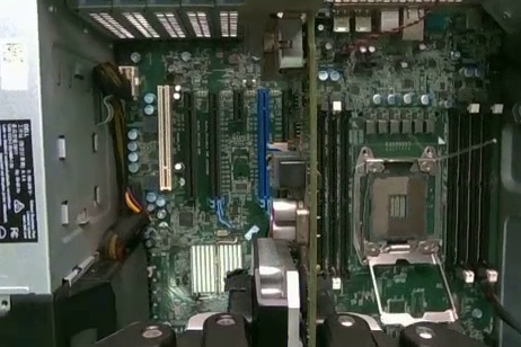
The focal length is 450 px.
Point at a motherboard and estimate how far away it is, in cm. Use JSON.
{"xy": [218, 134], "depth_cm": 36.9}
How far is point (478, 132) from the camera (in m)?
0.38
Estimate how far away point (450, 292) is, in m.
0.39
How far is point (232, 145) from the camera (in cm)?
37.7
